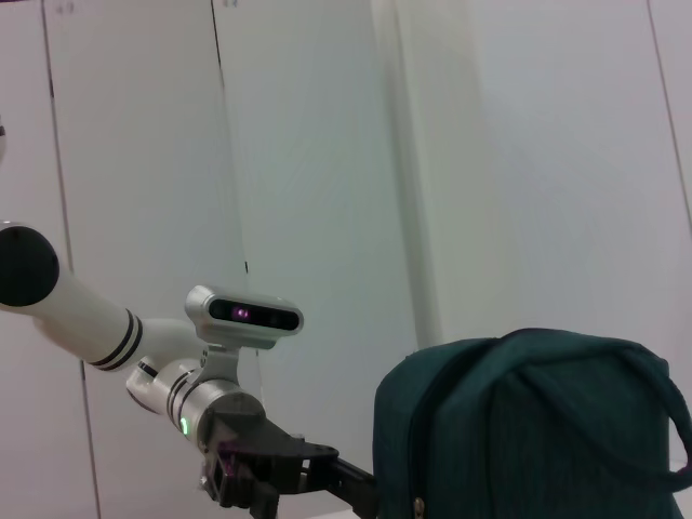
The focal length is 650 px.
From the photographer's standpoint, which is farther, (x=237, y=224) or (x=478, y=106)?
(x=237, y=224)

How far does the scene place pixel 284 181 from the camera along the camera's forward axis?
1.507 m

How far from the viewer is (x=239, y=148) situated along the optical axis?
1.521 metres

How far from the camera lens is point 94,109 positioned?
4.928ft

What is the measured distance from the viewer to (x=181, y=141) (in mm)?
1518

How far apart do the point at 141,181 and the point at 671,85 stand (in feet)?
3.755

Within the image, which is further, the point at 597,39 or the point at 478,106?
the point at 478,106

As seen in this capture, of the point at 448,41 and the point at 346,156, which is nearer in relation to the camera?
the point at 448,41

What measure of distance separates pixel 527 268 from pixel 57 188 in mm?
1059

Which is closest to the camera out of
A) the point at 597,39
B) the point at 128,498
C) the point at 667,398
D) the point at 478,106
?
the point at 667,398

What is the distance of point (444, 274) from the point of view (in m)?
1.305

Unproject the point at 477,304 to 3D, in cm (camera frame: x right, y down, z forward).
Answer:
(22.3, 7.7, 117.6)

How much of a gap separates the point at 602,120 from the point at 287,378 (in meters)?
0.909

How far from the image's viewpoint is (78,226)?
1.481 m

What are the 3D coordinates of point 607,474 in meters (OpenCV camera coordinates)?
(0.151, 0.127, 0.394)

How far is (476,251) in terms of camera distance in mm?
1163

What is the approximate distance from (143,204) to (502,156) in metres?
0.851

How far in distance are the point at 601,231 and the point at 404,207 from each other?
2.247ft

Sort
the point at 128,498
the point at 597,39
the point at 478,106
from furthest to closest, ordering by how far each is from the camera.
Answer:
the point at 128,498, the point at 478,106, the point at 597,39

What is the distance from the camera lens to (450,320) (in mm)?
1303

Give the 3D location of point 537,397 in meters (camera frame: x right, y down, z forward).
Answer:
(0.110, 0.081, 0.392)

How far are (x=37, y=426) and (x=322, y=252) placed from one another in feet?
2.329

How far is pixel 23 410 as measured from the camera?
1.400 metres
